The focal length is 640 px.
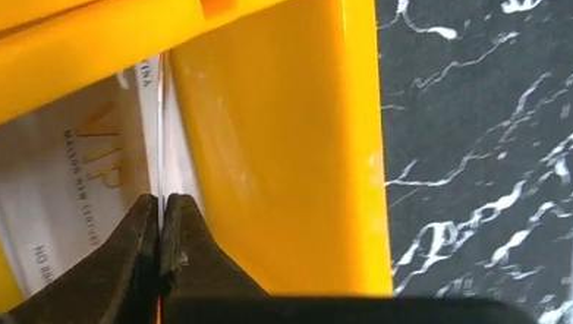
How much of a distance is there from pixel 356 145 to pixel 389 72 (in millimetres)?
122

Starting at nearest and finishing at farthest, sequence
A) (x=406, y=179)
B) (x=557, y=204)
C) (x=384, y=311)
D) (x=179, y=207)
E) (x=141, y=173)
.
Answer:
1. (x=384, y=311)
2. (x=179, y=207)
3. (x=141, y=173)
4. (x=406, y=179)
5. (x=557, y=204)

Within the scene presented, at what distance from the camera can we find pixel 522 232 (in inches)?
14.74

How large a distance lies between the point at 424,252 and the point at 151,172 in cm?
17.0

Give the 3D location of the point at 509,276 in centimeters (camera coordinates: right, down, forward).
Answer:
(12.4, 6.4, 38.4)

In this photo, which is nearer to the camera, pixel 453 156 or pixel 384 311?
pixel 384 311

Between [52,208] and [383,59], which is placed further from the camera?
[383,59]

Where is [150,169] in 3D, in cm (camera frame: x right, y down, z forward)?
(-4.1, 0.2, 18.9)

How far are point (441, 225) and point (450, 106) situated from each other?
6.2cm

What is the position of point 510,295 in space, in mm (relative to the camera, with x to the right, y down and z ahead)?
(128, 77, 393)

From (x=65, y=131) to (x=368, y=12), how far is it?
0.292 feet

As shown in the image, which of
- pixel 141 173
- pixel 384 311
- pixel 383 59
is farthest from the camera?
pixel 383 59

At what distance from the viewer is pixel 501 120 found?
32.0cm

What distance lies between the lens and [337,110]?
0.437ft

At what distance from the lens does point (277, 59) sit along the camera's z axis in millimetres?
141

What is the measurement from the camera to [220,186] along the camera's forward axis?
195mm

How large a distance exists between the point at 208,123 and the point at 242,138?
1.6cm

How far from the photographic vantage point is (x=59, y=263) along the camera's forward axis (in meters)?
0.180

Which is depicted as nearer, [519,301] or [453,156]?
[453,156]

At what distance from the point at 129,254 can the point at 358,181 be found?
6.1 cm

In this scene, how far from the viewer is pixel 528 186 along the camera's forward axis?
36.0cm

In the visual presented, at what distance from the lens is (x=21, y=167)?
16.2 cm

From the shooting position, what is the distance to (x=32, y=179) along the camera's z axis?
0.544 ft
